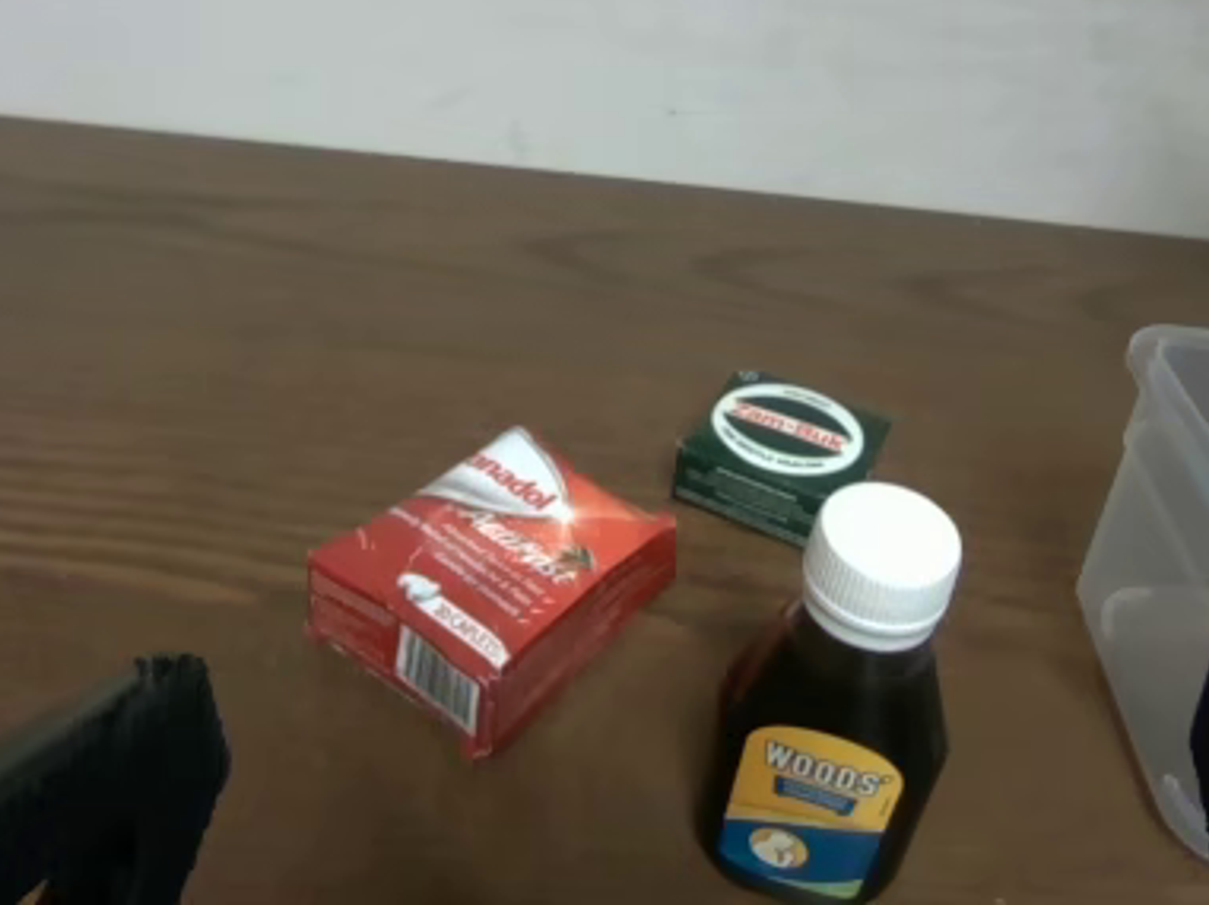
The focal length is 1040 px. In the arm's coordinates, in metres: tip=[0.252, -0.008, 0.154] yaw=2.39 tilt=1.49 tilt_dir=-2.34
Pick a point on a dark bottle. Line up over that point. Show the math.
Dark bottle: pixel (826, 750)
Spot straight below the gripper: below the picture
Error right in the picture ≈ 0.047 m
Error up in the picture ≈ 0.080 m
Picture right, in the arm's axes = (cos(yaw), sin(yaw)) = (cos(2.39), sin(2.39)) = (-0.731, 0.683)
Picture up, in the arm's axes = (-sin(yaw), cos(yaw)) = (-0.683, -0.731)
Move = error right * picture right + error up * picture up = 0.047 * (-0.731, 0.683) + 0.080 * (-0.683, -0.731) = (-0.089, -0.026) m
Target = tip + move = (0.252, -0.008) + (-0.089, -0.026) = (0.163, -0.034) m
Length of the move = sqrt((-0.089)^2 + (-0.026)^2) = 0.093 m
Lined up before moving (within 0.02 m)? 0.093 >= 0.02, so no
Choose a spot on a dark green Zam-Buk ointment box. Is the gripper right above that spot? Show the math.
Dark green Zam-Buk ointment box: pixel (785, 442)
Spot straight below the gripper: below the picture
Error right in the picture ≈ 0.057 m
Error up in the picture ≈ 0.234 m
Picture right, in the arm's axes = (cos(yaw), sin(yaw)) = (cos(2.39), sin(2.39)) = (-0.731, 0.683)
Picture up, in the arm's axes = (-sin(yaw), cos(yaw)) = (-0.683, -0.731)
Move = error right * picture right + error up * picture up = 0.057 * (-0.731, 0.683) + 0.234 * (-0.683, -0.731) = (-0.201, -0.132) m
Target = tip + move = (0.252, -0.008) + (-0.201, -0.132) = (0.051, -0.140) m
Length of the move = sqrt((-0.201)^2 + (-0.132)^2) = 0.240 m
Lined up (within 0.02 m)? 0.240 >= 0.02, so no
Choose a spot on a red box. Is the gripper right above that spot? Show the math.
Red box: pixel (474, 592)
Spot straight below the gripper: below the picture
Error right in the picture ≈ -0.038 m
Error up in the picture ≈ 0.140 m
Picture right, in the arm's axes = (cos(yaw), sin(yaw)) = (cos(2.39), sin(2.39)) = (-0.731, 0.683)
Picture up, in the arm's axes = (-sin(yaw), cos(yaw)) = (-0.683, -0.731)
Move = error right * picture right + error up * picture up = -0.038 * (-0.731, 0.683) + 0.140 * (-0.683, -0.731) = (-0.068, -0.128) m
Target = tip + move = (0.252, -0.008) + (-0.068, -0.128) = (0.184, -0.136) m
Length of the move = sqrt((-0.068)^2 + (-0.128)^2) = 0.145 m
Lined up (within 0.02 m)? 0.145 >= 0.02, so no
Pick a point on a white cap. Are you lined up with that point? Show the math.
White cap: pixel (883, 550)
Spot straight below the gripper: below the picture
Error right in the picture ≈ 0.049 m
Error up in the picture ≈ 0.088 m
Picture right, in the arm's axes = (cos(yaw), sin(yaw)) = (cos(2.39), sin(2.39)) = (-0.731, 0.683)
Picture up, in the arm's axes = (-sin(yaw), cos(yaw)) = (-0.683, -0.731)
Move = error right * picture right + error up * picture up = 0.049 * (-0.731, 0.683) + 0.088 * (-0.683, -0.731) = (-0.096, -0.031) m
Target = tip + move = (0.252, -0.008) + (-0.096, -0.031) = (0.156, -0.039) m
Length of the move = sqrt((-0.096)^2 + (-0.031)^2) = 0.101 m
Lined up (within 0.02 m)? 0.101 >= 0.02, so no
